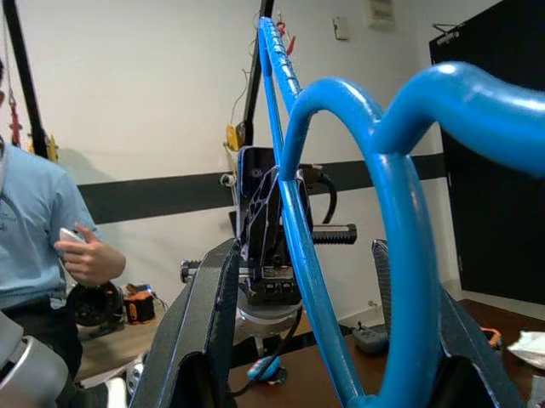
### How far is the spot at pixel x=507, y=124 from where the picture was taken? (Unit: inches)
Roughly 1.8 in

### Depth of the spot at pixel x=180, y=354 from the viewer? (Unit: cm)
Roughly 6.8 cm

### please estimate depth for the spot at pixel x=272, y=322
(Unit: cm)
Roughly 27.6 cm

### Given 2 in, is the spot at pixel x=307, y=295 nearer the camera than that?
No

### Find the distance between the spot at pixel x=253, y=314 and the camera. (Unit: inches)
Roughly 10.8 in

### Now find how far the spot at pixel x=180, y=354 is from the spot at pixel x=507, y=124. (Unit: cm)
Roughly 6.9 cm

